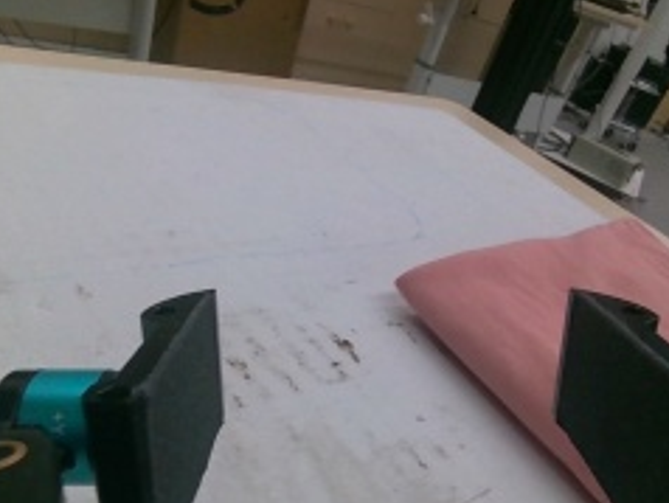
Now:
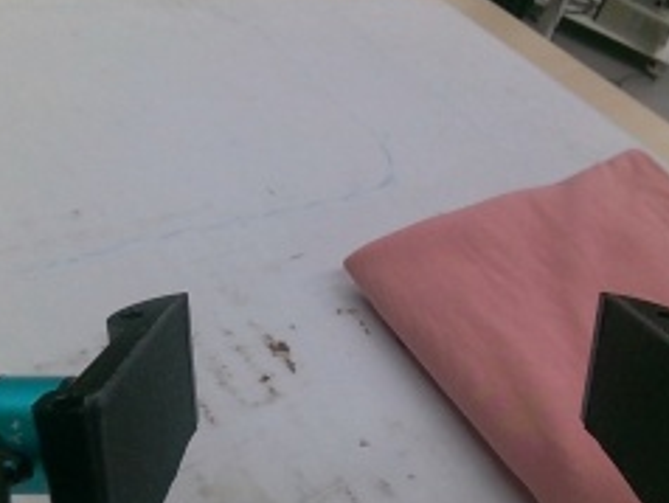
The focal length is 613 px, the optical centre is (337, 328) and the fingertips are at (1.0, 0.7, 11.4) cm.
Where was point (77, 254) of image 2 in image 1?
[175, 261]
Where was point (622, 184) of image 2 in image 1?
[620, 240]
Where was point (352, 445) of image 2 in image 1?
[411, 419]
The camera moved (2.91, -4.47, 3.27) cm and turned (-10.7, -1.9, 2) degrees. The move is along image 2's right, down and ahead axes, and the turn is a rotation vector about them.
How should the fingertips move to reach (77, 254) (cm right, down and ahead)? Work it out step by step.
Match in image 1: (175, 261)
Lens distortion: small
With the camera's turn undone = (175, 261) rotated by (10.7, 1.9, -2) degrees = (187, 148)
Shift in x = 187 - 77 = 110 px
Pixels from centre = 187 - 337 = -150 px
Depth = (focal length * move right - pixels from centre * move ahead) / shift = (613 * 2.91 - (-150) * 3.27) / 110 = (1783.83 - (-490.5)) / 110 = 2274.33 / 110 = 20.7 cm
Right of the camera = (x - centre x) * depth / focal length = (77 - 337) * 20.7 / 613 = -8.8 cm
Down from the camera = (y - centre y) * depth / focal length = (254 - 328) * 20.7 / 613 = -2.5 cm
From the fingertips = (right, down, depth) - fingertips = (-8.8, -2.5, 20.7) - (1.0, 0.7, 11.4) = (-9.8, -3.2, 9.3) cm
Would the fingertips close on that exact spot? no
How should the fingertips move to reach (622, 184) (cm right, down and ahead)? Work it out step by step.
Match in image 1: (620, 240)
Lens distortion: small
With the camera's turn undone = (620, 240) rotated by (10.7, 1.9, -2) degrees = (654, 105)
Shift in y = 105 - 184 = -79 px
Pixels from centre = 105 - 328 = -223 px
Depth = (focal length * move down - pixels from centre * move ahead) / shift = (613 * (-4.47) - (-223) * 3.27) / (-79) = (-2740.11 - (-729.21)) / (-79) = -2010.9 / (-79) = 25.5 cm
Right of the camera = (x - centre x) * depth / focal length = (622 - 337) * 25.5 / 613 = 11.9 cm
Down from the camera = (y - centre y) * depth / focal length = (184 - 328) * 25.5 / 613 = -6.0 cm
From the fingertips = (right, down, depth) - fingertips = (11.9, -6.0, 25.5) - (1.0, 0.7, 11.4) = (10.9, -6.7, 14.1) cm
Would the fingertips close on that exact spot? no
